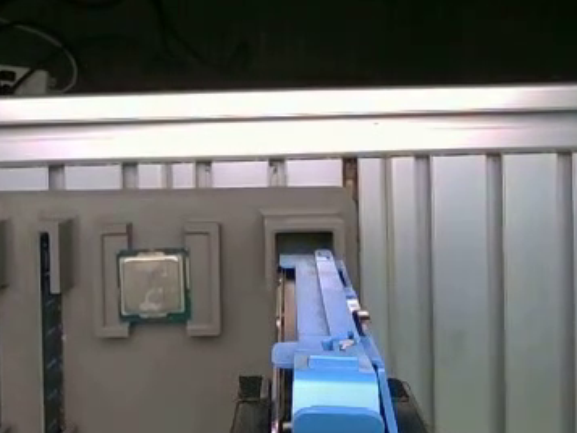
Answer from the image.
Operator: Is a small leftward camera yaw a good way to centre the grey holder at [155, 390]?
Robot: yes
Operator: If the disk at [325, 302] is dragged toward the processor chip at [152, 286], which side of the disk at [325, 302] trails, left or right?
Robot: right
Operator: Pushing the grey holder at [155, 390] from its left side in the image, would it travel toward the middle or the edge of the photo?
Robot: the middle
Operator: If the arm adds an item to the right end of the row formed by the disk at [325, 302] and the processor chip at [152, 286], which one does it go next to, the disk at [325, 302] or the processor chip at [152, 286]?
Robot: the disk
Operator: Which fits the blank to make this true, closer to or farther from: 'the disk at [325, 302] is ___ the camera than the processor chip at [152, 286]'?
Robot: closer to
